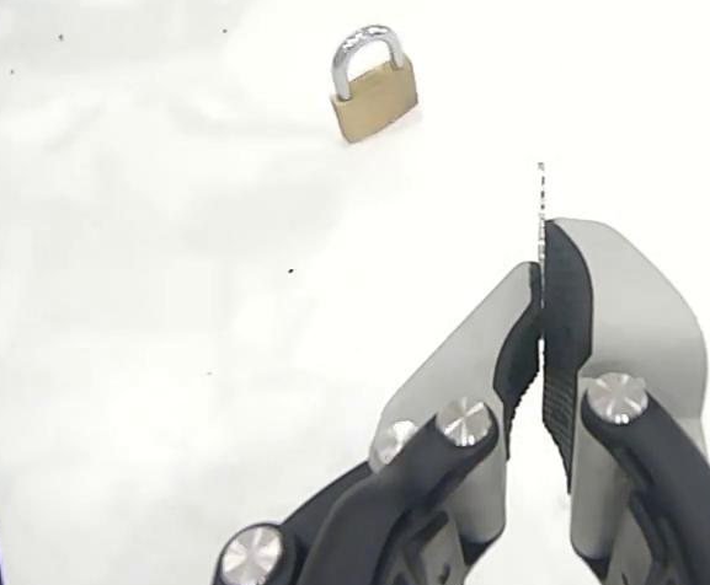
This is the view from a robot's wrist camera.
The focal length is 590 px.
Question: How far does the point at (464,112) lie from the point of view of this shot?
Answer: around 12.1 inches

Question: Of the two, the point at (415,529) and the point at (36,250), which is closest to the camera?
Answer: the point at (415,529)

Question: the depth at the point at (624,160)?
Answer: around 11.0 inches

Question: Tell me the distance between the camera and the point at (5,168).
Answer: around 13.4 inches

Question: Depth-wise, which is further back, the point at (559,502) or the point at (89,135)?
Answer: the point at (89,135)

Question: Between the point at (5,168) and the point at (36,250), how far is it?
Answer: around 2.2 inches

